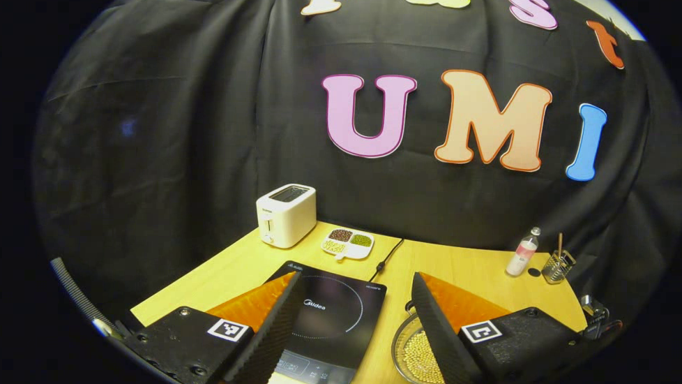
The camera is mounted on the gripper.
| point x=222, y=193 depth value | 79cm |
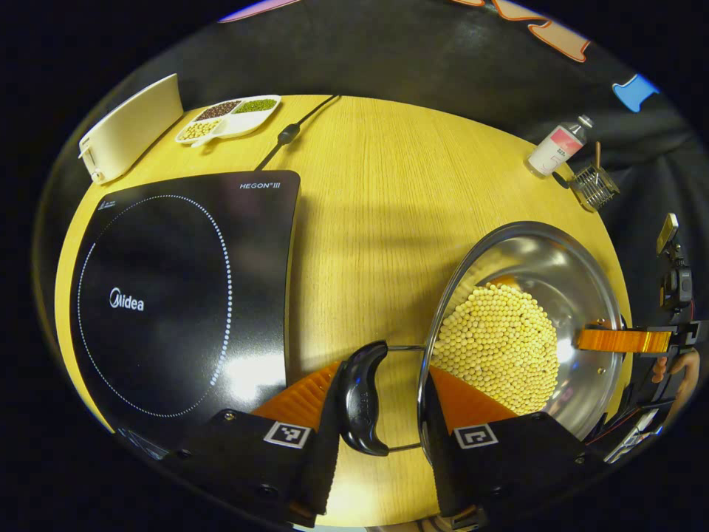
| point x=271, y=363 depth value | 12cm |
